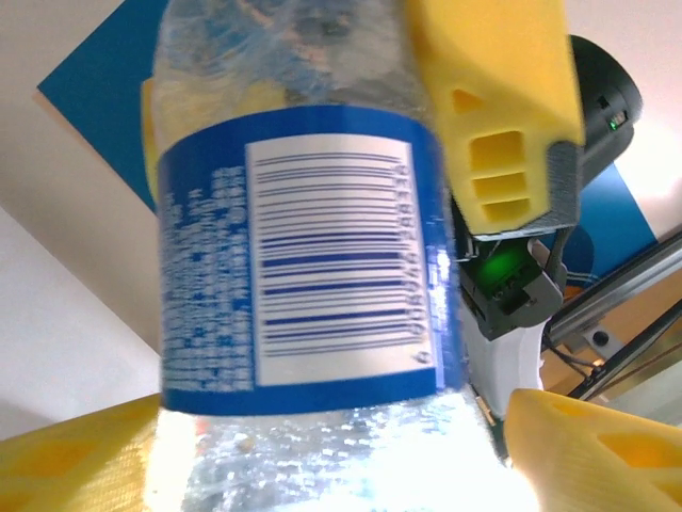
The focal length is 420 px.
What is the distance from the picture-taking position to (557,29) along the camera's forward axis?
0.07 metres

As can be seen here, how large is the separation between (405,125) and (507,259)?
0.20m

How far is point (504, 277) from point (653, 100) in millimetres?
566

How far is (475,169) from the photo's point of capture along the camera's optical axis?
0.08 meters

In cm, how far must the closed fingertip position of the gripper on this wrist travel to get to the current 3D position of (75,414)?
51.8

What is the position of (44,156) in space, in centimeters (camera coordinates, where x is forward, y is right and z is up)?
(61.4, -44.1, 14.7)

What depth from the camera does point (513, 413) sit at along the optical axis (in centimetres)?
8.8

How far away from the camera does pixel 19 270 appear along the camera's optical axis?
21.08 inches

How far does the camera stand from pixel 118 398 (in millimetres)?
543

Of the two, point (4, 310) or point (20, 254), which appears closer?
point (4, 310)

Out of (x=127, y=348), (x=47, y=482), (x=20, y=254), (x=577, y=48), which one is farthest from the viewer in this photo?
(x=127, y=348)

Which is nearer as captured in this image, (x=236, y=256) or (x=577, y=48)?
(x=236, y=256)

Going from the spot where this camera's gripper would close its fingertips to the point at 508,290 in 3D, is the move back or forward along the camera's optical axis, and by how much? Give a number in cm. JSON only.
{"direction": "forward", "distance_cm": 15.4}

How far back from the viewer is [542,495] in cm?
7.6

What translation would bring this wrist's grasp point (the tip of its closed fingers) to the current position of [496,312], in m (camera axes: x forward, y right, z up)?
(0.162, 0.093, 0.000)

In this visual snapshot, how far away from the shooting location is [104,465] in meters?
0.06

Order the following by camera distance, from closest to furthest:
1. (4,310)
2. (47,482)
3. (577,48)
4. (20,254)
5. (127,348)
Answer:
(47,482), (577,48), (4,310), (20,254), (127,348)

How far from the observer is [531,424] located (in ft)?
0.26

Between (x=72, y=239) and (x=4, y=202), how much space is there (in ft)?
0.33

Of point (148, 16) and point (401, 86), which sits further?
point (148, 16)

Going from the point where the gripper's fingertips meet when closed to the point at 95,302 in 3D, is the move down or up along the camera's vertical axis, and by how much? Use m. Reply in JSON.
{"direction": "down", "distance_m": 0.034}

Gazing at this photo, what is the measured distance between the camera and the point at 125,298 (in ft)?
2.25

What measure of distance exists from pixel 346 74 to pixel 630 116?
0.19 metres

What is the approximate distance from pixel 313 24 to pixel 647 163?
2.465 ft

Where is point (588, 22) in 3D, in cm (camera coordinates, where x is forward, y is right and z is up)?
(57.3, 34.2, 32.1)

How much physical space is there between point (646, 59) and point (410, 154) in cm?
72.6

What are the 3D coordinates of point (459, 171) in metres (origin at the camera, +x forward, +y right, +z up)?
(0.081, 0.023, 0.016)
